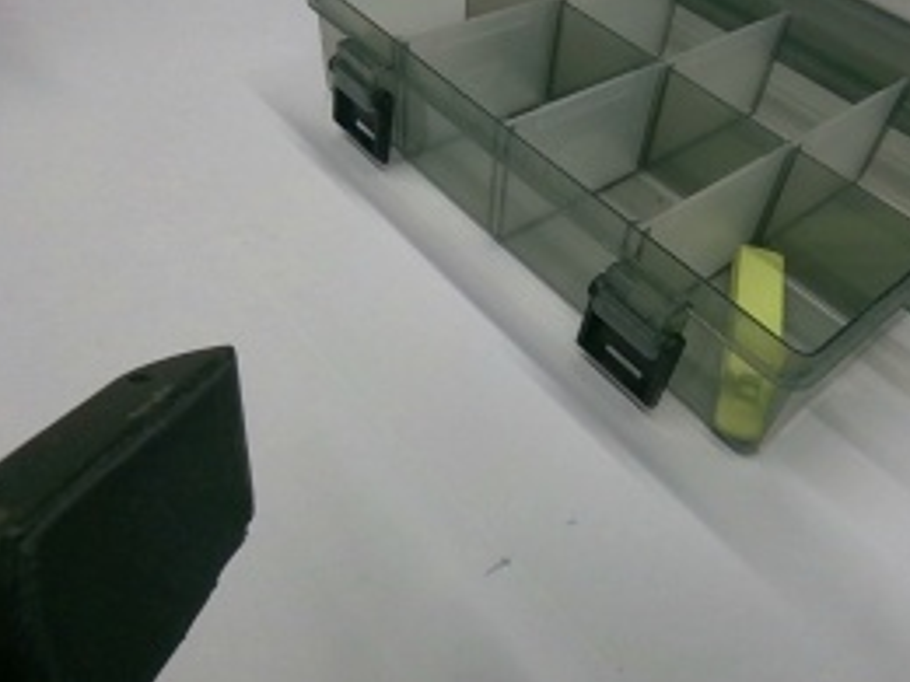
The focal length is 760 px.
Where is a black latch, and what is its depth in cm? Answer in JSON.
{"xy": [631, 344], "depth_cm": 18.3}
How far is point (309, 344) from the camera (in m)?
0.194
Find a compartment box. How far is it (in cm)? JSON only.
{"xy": [747, 141], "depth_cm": 21.8}
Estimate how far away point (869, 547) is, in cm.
17.5
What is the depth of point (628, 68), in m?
0.241
